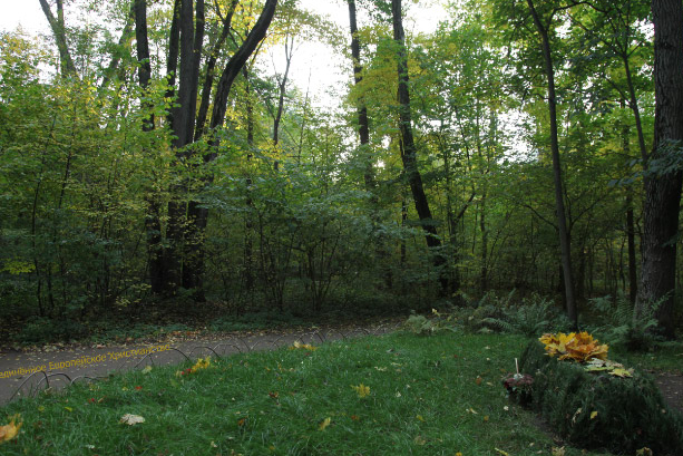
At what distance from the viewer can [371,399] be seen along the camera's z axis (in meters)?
3.57

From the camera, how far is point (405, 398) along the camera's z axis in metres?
3.64

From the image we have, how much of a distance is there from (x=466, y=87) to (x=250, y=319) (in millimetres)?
6973

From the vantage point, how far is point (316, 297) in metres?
10.8

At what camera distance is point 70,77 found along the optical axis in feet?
26.9

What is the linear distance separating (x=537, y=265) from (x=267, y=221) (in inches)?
344

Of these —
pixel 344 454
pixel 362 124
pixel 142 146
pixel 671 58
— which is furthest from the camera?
pixel 362 124

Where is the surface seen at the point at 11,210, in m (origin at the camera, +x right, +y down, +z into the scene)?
(-5.66, -0.31, 7.26)

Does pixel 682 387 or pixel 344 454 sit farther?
pixel 682 387

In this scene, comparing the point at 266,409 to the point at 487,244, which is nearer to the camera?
the point at 266,409

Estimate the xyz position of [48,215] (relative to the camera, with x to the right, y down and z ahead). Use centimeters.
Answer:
(-524, -22, 753)

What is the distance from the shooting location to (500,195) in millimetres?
9481

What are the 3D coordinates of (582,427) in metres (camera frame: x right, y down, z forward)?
(1.85, 1.53, 3.08)

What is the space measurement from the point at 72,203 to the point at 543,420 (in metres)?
8.54

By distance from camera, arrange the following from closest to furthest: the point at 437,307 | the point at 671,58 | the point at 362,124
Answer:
the point at 671,58 < the point at 437,307 < the point at 362,124

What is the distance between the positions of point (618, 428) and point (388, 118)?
1120cm

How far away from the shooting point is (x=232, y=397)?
11.4 ft

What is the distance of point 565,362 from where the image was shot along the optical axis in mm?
3540

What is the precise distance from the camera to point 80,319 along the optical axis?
8.10 metres

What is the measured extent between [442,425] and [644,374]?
69.6 inches

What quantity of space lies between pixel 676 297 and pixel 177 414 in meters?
11.9

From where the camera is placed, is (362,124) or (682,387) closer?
(682,387)

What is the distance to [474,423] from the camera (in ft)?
10.8
